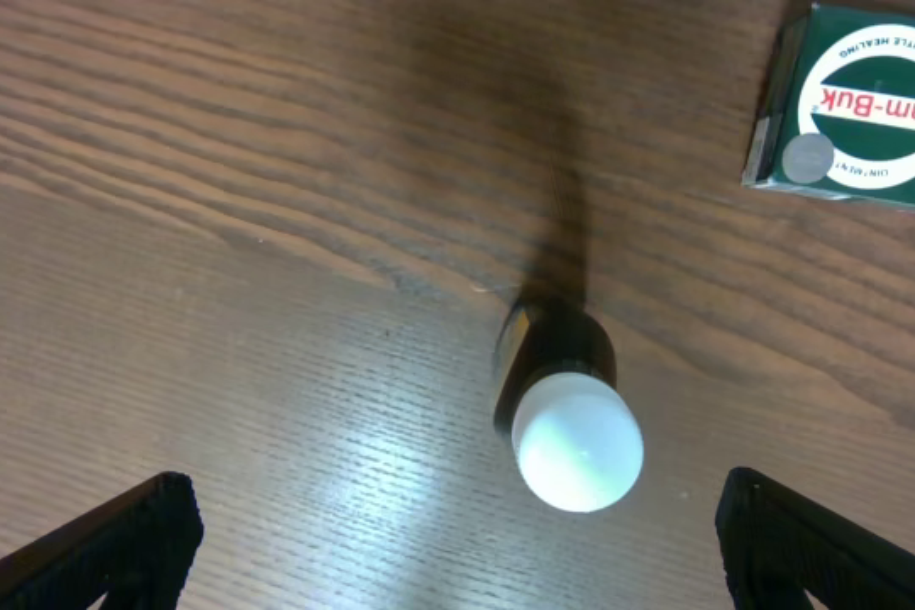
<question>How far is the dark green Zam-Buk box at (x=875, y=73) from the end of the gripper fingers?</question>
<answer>21.2 centimeters.</answer>
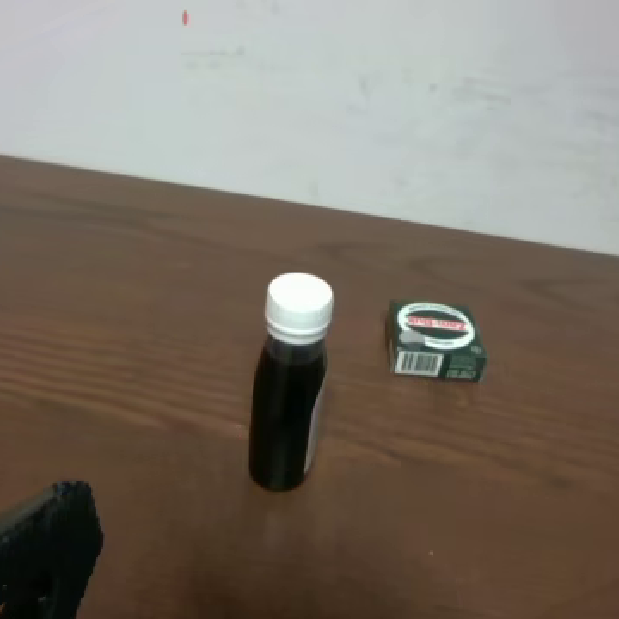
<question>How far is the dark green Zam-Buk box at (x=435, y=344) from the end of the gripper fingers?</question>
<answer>29.3 centimeters.</answer>
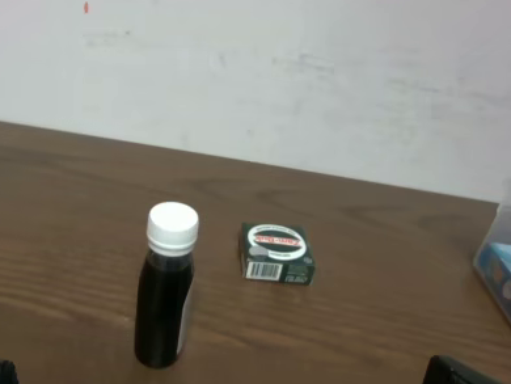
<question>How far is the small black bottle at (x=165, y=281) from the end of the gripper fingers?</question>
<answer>16.5 centimeters.</answer>
